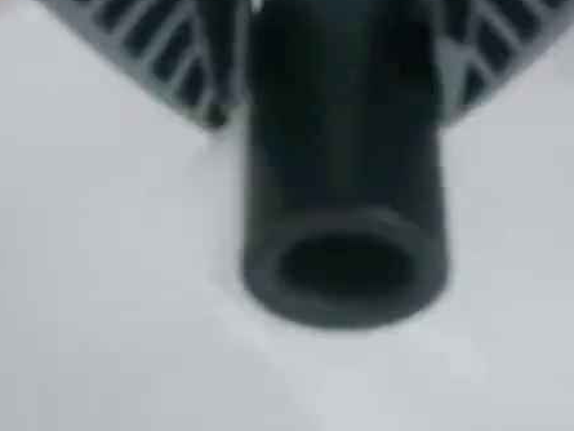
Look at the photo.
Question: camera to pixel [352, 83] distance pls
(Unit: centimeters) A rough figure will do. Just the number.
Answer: 8

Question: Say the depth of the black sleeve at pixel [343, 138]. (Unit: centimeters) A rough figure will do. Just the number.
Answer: 8

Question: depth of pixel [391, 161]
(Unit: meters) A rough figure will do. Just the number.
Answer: 0.08

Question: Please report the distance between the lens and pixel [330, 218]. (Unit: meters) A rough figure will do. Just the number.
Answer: 0.07

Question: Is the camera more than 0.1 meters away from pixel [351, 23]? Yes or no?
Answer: No.

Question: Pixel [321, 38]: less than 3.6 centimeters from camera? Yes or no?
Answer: No.

